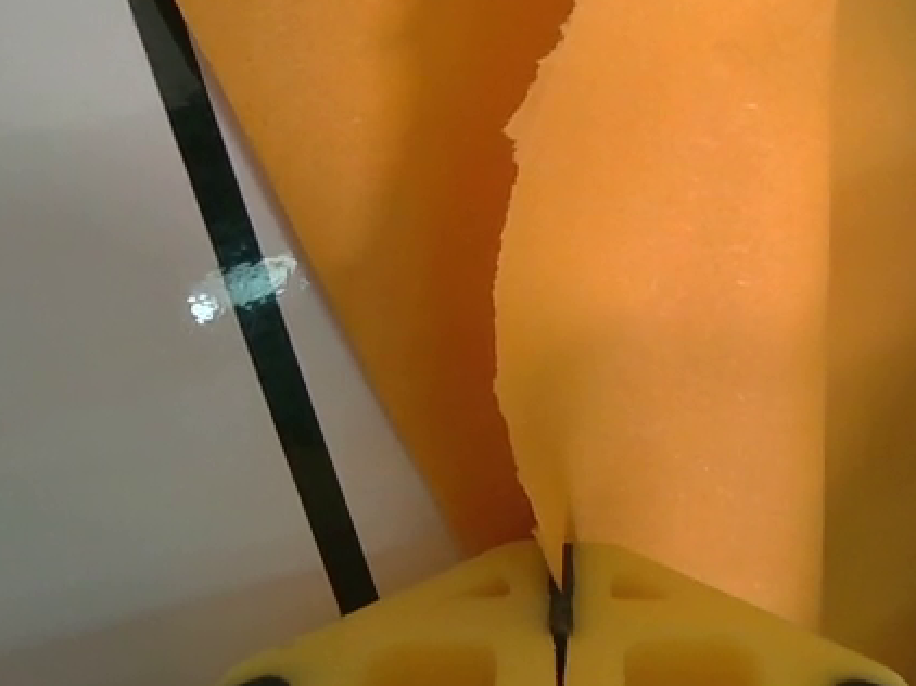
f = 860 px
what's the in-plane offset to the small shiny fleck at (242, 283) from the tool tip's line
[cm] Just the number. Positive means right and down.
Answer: (-3.0, -3.6)
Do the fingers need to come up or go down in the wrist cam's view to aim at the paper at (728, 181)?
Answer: up
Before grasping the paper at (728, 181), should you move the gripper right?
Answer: yep
